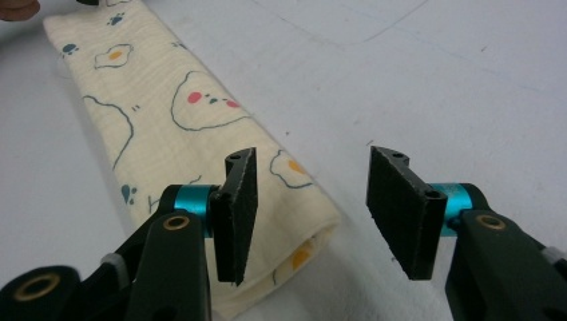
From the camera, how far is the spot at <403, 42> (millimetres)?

I'd estimate 178mm.

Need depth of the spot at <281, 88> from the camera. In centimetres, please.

18.1cm from the camera.

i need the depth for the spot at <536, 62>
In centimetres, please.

The spot at <536, 62> sits about 14.7cm away.

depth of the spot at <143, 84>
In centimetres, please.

The spot at <143, 84> sits about 18.7cm away.

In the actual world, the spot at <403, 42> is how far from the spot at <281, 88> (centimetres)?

They're about 8.0cm apart.

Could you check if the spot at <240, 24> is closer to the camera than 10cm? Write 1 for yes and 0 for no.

0

